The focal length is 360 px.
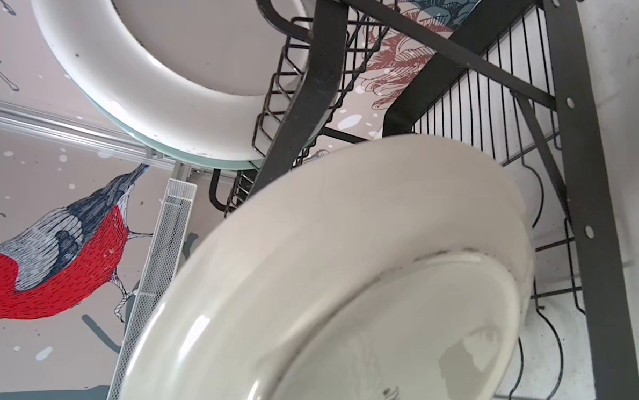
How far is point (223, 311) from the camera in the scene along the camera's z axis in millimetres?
109

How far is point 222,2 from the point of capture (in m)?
0.29

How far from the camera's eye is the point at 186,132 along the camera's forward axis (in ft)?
0.85

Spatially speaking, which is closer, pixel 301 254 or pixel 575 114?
pixel 301 254

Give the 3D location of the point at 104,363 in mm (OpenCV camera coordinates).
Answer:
(-385, 285, 746)

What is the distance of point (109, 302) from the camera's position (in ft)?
2.60

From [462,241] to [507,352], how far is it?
81mm

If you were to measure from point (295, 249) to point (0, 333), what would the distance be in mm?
835

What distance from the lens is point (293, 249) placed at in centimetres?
10.9

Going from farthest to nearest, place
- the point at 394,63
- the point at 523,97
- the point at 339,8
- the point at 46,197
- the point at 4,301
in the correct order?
the point at 46,197 → the point at 4,301 → the point at 394,63 → the point at 523,97 → the point at 339,8

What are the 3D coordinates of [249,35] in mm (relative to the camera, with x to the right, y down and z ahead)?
(-48, -115, 295)

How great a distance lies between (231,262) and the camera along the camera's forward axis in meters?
0.11

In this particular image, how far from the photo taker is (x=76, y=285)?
78.8 cm

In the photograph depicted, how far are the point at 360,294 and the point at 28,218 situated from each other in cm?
89.2

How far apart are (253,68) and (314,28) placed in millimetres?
104

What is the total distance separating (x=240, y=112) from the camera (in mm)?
271

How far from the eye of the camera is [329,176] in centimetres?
11.4

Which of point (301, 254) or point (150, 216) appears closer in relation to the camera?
point (301, 254)

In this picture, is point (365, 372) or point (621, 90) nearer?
point (365, 372)

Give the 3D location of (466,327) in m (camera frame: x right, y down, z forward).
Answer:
(0.064, 0.052, 0.146)

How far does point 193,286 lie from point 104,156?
0.90 m

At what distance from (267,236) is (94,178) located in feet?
2.92

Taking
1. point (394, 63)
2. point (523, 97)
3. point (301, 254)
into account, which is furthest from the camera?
point (394, 63)
